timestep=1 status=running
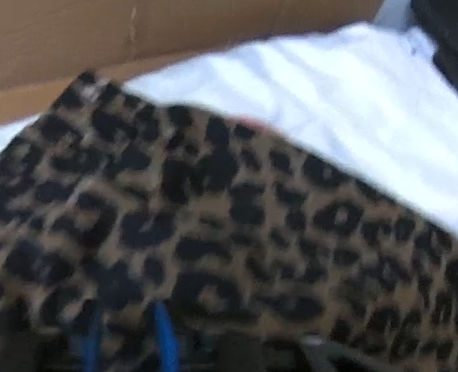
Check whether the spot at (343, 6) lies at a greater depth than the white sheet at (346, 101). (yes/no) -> yes
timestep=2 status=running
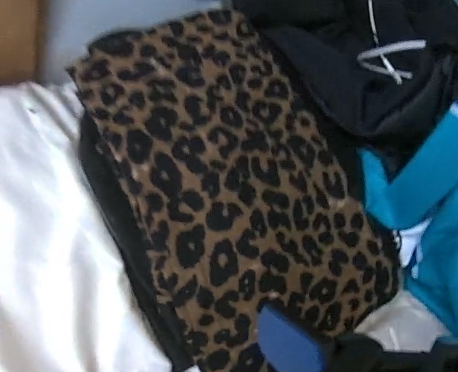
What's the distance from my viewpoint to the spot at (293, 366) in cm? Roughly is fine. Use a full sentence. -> The estimated depth of the spot at (293, 366) from the camera is 12 centimeters.
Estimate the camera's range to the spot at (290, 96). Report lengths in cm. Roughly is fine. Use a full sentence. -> Seen from the camera, the spot at (290, 96) lies at a depth of 42 centimeters.
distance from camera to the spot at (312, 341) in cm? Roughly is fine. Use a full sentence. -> Seen from the camera, the spot at (312, 341) lies at a depth of 11 centimeters.
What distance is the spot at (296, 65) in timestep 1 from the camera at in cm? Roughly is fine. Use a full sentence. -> Relative to the camera, the spot at (296, 65) in timestep 1 sits at a depth of 34 centimeters.
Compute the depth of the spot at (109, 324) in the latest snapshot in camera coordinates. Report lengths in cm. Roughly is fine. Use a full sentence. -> Seen from the camera, the spot at (109, 324) in the latest snapshot lies at a depth of 31 centimeters.
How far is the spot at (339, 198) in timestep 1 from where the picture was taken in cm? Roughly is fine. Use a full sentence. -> The spot at (339, 198) in timestep 1 is at a depth of 26 centimeters.
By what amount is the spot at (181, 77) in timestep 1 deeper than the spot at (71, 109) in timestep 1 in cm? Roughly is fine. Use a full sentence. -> The distance from the camera to the spot at (181, 77) in timestep 1 minus the distance to the spot at (71, 109) in timestep 1 comes out to 7 centimeters.
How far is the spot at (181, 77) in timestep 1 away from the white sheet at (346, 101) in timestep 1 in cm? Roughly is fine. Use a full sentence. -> As the crow flies, the spot at (181, 77) in timestep 1 to the white sheet at (346, 101) in timestep 1 is 12 centimeters.
